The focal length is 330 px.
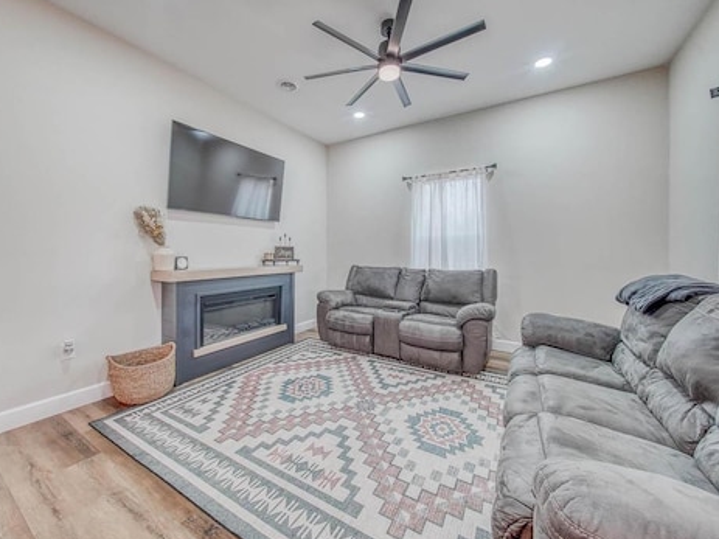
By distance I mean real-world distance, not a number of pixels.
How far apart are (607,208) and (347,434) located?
316 cm

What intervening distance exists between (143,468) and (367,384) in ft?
5.19

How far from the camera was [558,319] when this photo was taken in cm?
236

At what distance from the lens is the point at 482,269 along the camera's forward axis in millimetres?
3784

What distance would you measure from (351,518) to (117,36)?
11.8 ft

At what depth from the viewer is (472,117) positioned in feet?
12.5

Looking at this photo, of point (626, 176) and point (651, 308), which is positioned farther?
point (626, 176)

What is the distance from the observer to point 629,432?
4.42 feet

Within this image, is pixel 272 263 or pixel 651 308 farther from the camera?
pixel 272 263

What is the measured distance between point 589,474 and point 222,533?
1.37 m

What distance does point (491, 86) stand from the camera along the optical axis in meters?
3.25

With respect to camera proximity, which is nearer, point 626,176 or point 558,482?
point 558,482

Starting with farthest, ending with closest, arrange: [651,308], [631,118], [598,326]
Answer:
[631,118] > [598,326] > [651,308]

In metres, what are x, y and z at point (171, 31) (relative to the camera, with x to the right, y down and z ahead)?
(-1.45, -1.83, 2.41)

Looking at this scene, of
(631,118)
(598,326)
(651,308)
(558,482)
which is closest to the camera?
(558,482)

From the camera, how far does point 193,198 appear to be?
307 centimetres

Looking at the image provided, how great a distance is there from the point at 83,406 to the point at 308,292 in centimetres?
276

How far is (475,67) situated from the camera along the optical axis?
2.91 metres

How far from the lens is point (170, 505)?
1.50 meters

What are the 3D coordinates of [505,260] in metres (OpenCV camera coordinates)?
(1.61, -0.12, 3.72)

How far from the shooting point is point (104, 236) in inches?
97.4

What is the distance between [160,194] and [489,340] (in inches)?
126

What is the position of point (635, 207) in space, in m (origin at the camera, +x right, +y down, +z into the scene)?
(2.55, -0.59, 3.12)
